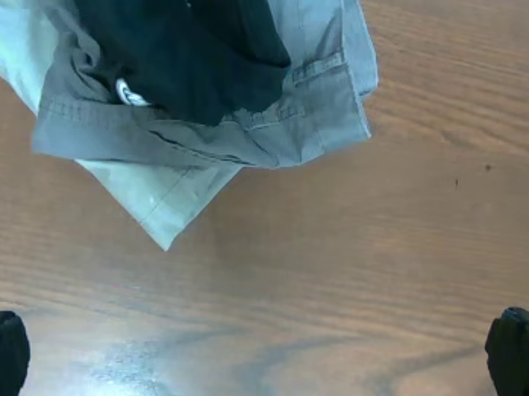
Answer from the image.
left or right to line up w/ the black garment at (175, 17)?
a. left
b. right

a.

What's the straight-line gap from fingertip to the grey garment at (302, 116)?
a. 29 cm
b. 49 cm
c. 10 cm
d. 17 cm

a.

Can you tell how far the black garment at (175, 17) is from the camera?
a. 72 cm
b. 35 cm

b.

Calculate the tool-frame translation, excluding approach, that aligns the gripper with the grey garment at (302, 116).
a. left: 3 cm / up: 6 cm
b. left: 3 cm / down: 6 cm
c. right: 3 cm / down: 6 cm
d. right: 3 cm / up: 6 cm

c.

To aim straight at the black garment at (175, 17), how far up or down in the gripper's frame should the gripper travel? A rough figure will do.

Up: 1 cm

